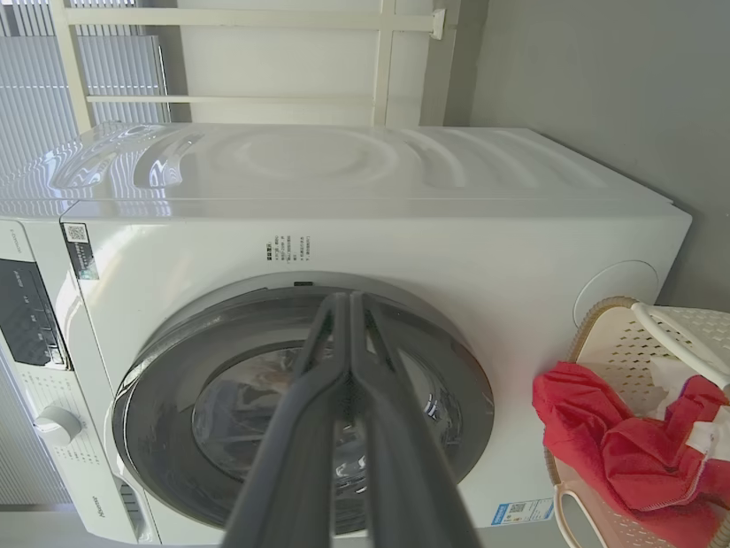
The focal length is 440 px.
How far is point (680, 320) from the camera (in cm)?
37.9
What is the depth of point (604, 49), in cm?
60.2
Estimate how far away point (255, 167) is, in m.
0.505
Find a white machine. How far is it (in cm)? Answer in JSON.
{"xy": [161, 250], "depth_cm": 41.2}
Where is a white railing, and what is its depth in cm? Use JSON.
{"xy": [385, 22], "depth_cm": 98.2}
